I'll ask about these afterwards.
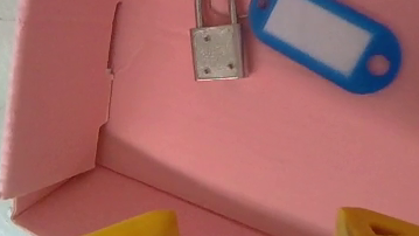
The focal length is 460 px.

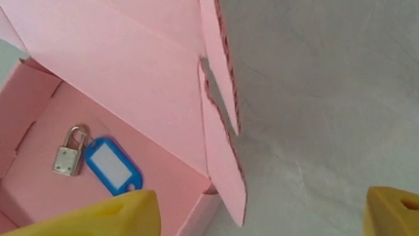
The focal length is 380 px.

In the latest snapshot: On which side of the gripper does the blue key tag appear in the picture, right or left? left
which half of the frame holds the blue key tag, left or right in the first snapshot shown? right
